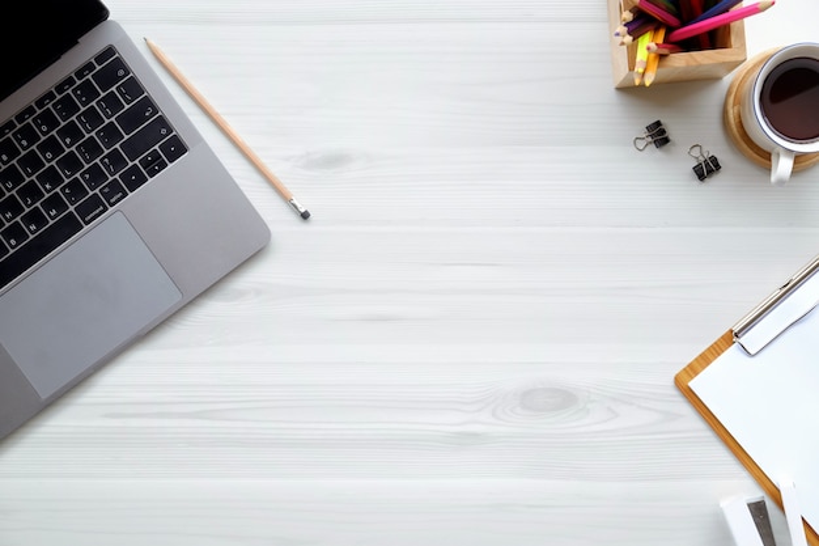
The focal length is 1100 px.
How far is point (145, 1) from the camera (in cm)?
88.4
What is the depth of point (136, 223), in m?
0.860
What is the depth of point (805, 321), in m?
0.860
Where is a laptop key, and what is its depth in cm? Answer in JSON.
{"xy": [145, 138], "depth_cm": 85.9}
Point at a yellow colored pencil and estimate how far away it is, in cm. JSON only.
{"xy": [653, 56], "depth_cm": 81.2}
